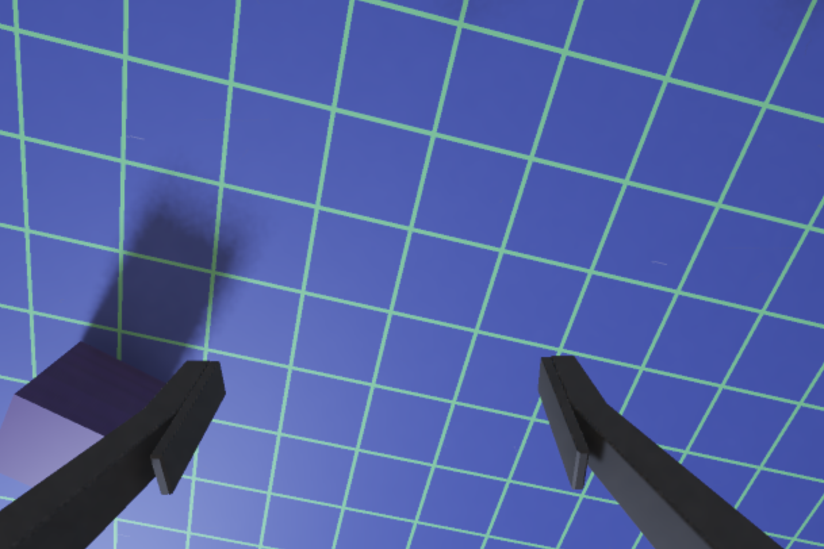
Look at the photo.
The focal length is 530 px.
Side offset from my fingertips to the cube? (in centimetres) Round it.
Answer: 10 to the left
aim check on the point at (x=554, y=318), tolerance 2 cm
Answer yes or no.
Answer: No
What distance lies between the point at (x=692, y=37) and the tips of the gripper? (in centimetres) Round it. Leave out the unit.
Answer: 13
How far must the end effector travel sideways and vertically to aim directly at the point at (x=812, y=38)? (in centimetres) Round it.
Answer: 12 to the right and 8 up
